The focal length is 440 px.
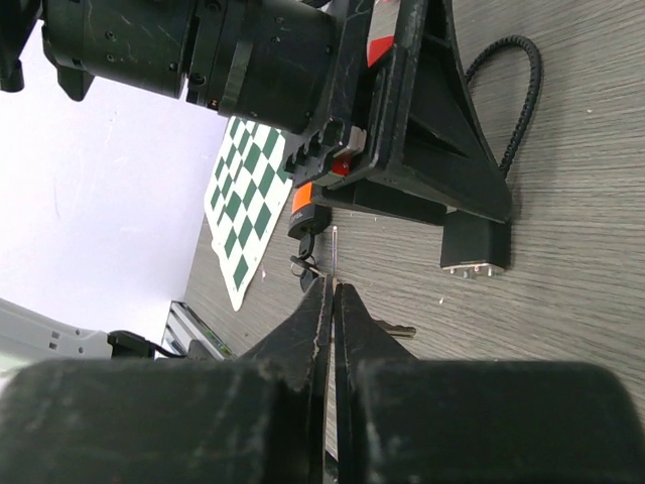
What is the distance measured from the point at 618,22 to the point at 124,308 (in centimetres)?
80.1

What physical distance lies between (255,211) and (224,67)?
374 mm

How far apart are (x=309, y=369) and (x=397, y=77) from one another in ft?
0.42

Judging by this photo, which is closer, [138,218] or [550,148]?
[550,148]

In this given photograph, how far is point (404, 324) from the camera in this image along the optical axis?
0.27 m

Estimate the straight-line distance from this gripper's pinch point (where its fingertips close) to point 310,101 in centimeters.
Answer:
8.6

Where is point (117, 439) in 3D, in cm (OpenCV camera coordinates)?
(-1.5, 1.4, 3.2)

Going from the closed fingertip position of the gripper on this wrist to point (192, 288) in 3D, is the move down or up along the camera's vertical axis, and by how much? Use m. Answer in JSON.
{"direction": "down", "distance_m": 0.060}

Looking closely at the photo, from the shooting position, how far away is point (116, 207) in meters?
0.77

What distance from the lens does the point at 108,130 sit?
0.75 metres

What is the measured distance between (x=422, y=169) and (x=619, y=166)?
0.277ft

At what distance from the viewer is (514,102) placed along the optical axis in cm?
23.6

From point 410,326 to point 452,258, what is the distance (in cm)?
6.2

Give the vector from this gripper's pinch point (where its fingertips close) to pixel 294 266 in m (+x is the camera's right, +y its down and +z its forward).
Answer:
(-0.030, 0.007, 0.275)

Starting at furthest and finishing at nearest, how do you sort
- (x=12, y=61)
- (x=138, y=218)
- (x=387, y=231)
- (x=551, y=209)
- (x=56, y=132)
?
(x=138, y=218) > (x=56, y=132) > (x=387, y=231) > (x=551, y=209) > (x=12, y=61)

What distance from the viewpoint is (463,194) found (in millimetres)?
192

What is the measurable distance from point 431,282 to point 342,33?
0.15m

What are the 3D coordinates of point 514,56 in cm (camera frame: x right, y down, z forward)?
(11.0, -10.5, 24.2)

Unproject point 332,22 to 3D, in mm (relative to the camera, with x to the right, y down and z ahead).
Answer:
(4, -94, 185)

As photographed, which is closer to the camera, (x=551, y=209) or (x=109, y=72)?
(x=109, y=72)

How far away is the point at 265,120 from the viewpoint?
7.69 inches

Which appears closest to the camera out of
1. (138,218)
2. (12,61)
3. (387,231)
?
(12,61)

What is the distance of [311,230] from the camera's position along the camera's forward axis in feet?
1.26

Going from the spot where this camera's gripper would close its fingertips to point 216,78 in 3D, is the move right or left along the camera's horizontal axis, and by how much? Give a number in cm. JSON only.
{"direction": "left", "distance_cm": 4.6}

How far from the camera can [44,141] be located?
709 mm

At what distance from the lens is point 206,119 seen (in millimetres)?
826

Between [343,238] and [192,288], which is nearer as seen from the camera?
[343,238]
